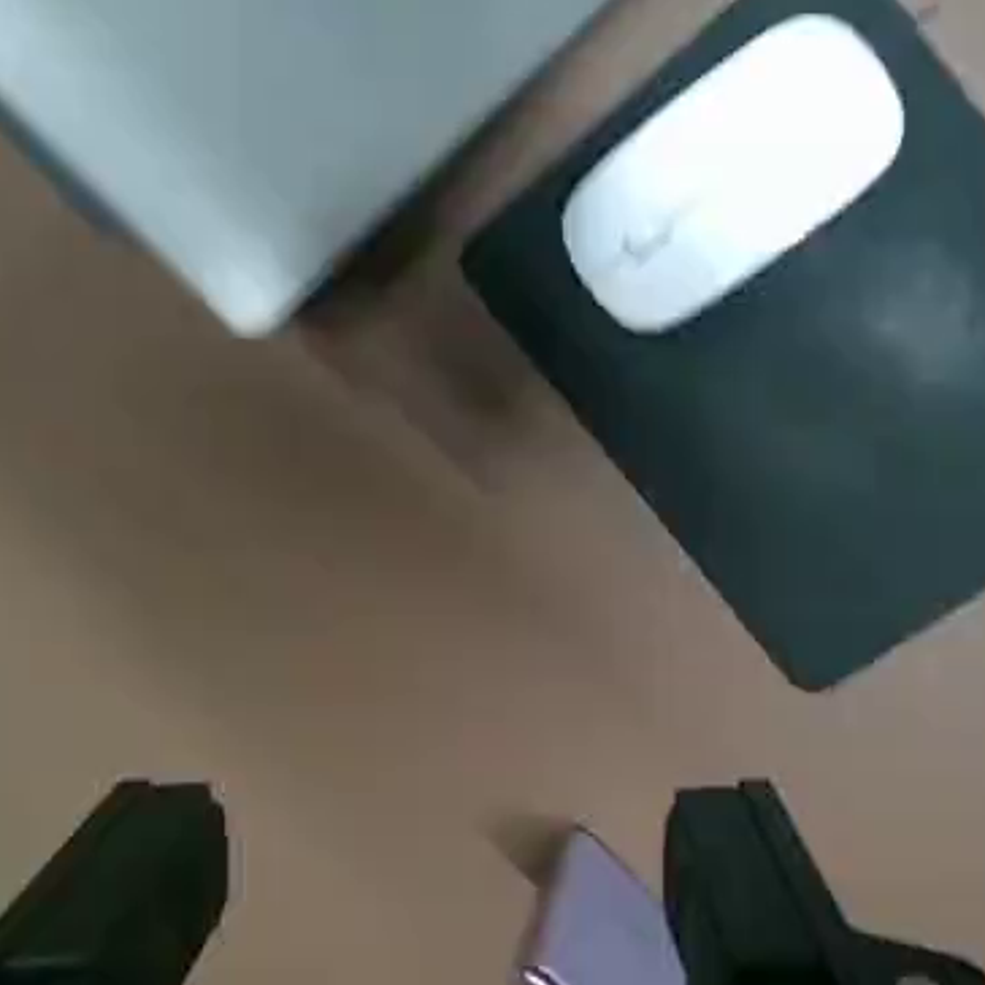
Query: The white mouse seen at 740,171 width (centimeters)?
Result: Roughly 5.8 centimeters
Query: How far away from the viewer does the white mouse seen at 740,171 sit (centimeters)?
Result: Roughly 32.4 centimeters
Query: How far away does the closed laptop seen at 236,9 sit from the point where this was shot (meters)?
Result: Roughly 0.298 meters
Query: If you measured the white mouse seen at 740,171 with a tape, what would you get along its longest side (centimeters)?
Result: Roughly 11.1 centimeters
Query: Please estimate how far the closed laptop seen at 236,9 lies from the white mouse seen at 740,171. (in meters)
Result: Roughly 0.157 meters
